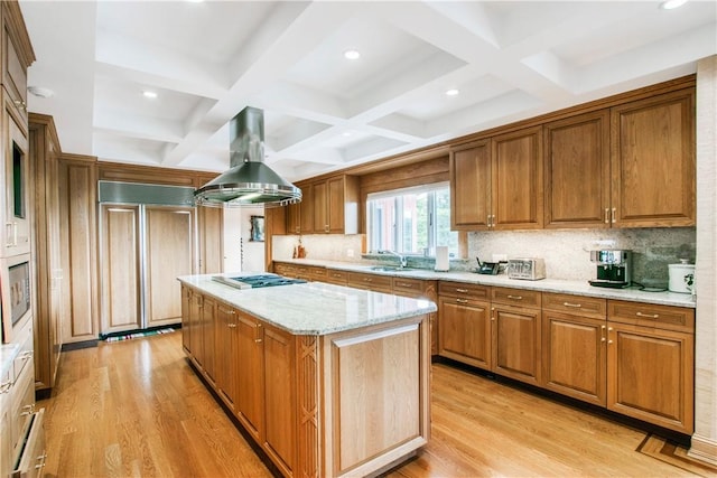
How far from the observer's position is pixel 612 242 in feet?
9.75

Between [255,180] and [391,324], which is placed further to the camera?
[255,180]

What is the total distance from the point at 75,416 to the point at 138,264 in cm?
270

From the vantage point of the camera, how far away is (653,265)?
2.75 m

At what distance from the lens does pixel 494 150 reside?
3.43 metres

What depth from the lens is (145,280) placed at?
16.6 feet

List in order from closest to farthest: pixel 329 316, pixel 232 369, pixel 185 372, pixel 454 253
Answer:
pixel 329 316 < pixel 232 369 < pixel 185 372 < pixel 454 253

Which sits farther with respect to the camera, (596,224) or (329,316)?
(596,224)

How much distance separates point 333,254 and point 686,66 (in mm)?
4793

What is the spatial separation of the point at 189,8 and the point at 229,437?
2572 millimetres

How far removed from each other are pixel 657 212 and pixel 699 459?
1511 millimetres

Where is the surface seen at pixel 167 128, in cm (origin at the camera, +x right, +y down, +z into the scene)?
(-194, -112, 369)

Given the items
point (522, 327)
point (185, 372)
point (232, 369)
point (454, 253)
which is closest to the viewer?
point (232, 369)

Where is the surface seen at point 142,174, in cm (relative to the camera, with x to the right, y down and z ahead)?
(-300, -91, 507)

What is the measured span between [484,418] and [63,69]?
11.6 feet

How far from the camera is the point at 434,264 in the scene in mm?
4383

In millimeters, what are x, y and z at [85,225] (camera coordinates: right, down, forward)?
(-3311, -163, 4418)

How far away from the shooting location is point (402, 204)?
16.3 feet

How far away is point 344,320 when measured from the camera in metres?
1.81

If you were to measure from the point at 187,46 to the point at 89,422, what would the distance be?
2.68 m

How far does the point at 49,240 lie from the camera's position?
3.19 m

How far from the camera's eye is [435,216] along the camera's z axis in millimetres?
4543
